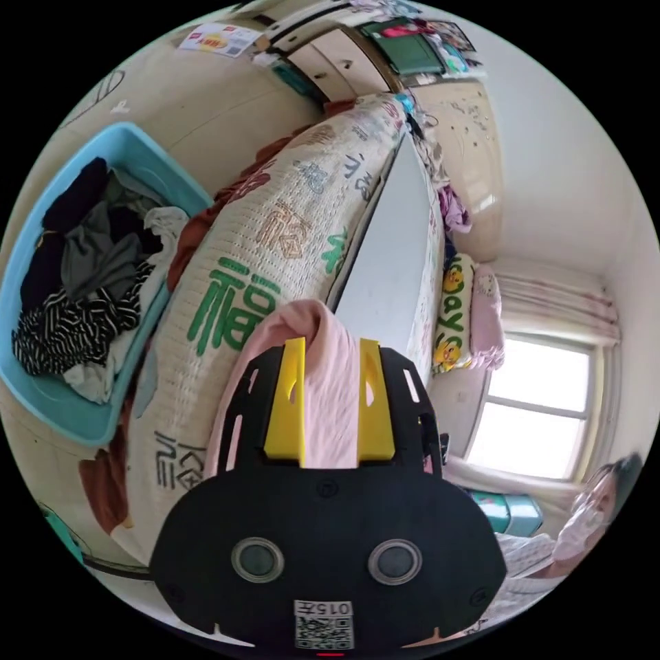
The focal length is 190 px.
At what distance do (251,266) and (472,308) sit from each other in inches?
63.78

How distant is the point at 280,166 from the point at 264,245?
16.4cm

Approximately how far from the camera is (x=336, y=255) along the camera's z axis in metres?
0.322

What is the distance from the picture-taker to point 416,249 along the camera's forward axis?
0.680 meters

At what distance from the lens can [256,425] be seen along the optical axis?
69mm

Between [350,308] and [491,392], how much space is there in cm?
212.9

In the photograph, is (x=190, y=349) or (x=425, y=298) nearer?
(x=190, y=349)

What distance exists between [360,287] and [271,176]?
253 millimetres

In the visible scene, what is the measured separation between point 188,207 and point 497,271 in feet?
8.493

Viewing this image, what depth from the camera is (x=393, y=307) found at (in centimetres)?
51.2

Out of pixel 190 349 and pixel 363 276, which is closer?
pixel 190 349

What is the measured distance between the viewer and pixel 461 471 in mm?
1236

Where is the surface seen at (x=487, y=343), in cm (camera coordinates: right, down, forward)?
(109.7, 4.2, 111.3)

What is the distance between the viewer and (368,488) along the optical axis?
4.5cm

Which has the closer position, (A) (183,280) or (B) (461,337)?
(A) (183,280)

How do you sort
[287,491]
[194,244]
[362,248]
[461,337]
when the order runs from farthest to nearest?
[461,337] > [362,248] > [194,244] > [287,491]

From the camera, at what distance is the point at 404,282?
57.4 centimetres

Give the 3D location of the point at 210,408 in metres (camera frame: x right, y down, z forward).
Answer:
(-0.135, 0.078, 0.181)

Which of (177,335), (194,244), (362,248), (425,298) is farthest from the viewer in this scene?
(425,298)

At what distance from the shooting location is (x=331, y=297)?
1.035 ft

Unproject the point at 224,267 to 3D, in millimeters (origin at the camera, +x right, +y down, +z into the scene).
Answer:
(-123, -80, 194)

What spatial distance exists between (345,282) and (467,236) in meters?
2.114

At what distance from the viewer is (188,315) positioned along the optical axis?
173 millimetres
